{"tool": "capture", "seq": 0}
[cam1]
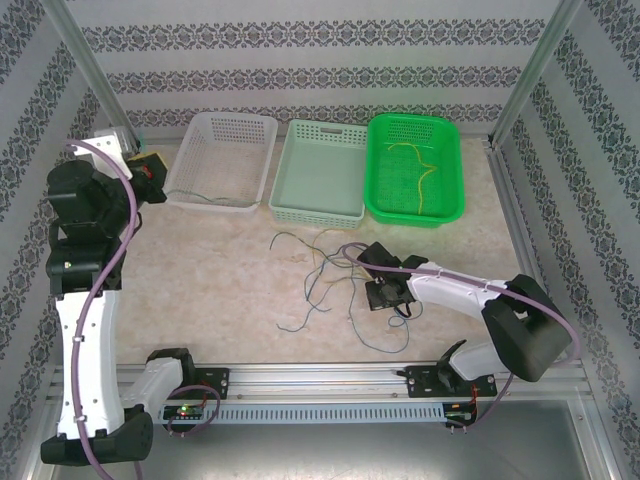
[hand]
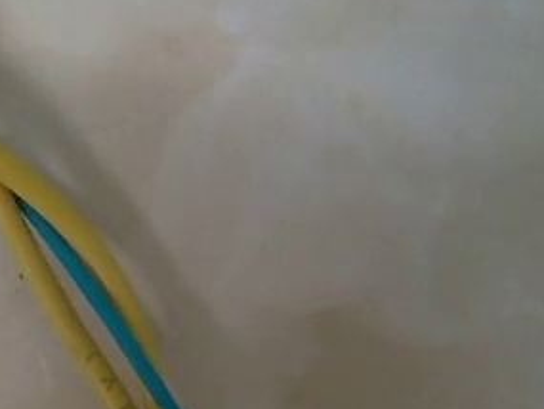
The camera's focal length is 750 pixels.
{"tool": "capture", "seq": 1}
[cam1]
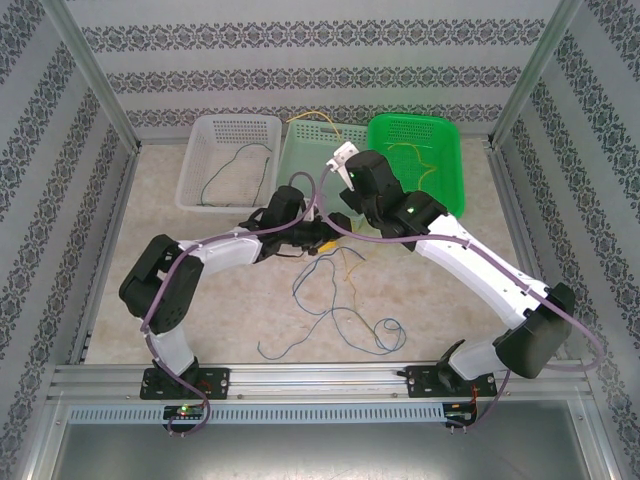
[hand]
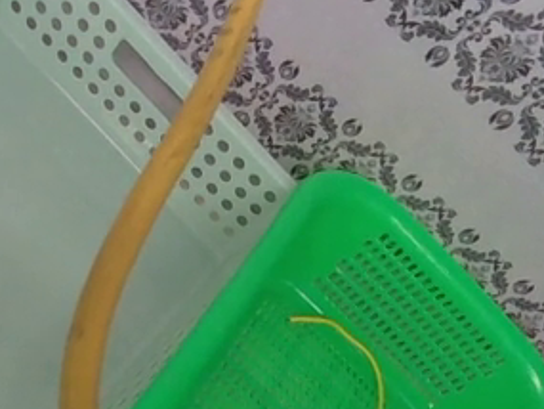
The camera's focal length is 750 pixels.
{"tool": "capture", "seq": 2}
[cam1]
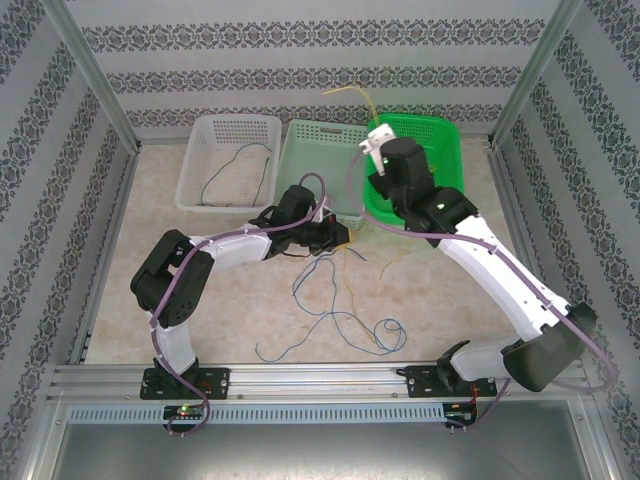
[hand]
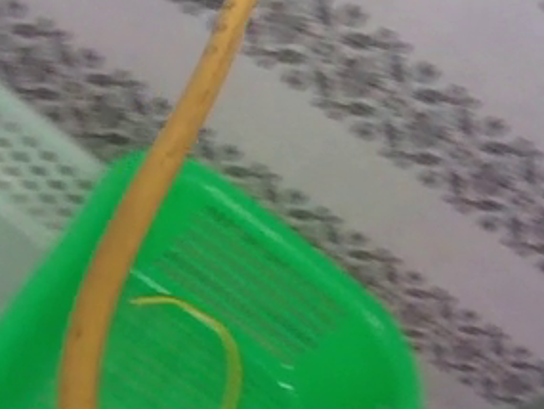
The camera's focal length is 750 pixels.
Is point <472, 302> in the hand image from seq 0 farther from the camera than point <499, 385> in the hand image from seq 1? Nope
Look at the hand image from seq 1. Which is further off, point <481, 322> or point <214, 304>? point <481, 322>
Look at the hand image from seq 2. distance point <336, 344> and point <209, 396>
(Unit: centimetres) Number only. 10.3
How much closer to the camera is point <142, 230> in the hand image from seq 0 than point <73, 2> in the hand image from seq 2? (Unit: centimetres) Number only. 41.2
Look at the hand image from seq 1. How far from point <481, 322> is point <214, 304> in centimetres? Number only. 23.6
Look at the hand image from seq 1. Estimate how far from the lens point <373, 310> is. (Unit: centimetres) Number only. 55.3
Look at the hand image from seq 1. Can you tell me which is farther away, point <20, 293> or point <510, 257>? point <510, 257>
